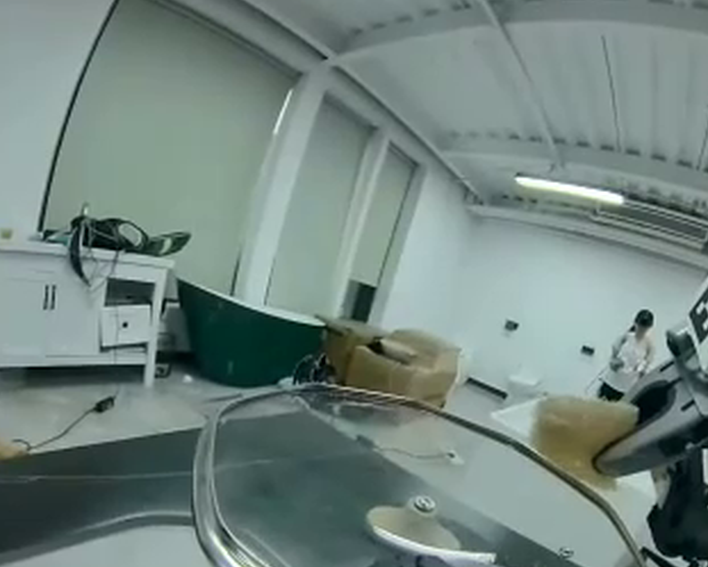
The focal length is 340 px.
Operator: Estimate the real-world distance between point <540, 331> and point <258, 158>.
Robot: 3.96 m
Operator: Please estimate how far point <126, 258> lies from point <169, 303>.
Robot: 0.75 m
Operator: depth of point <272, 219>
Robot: 3.09 m
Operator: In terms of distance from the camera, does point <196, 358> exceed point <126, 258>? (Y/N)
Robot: Y
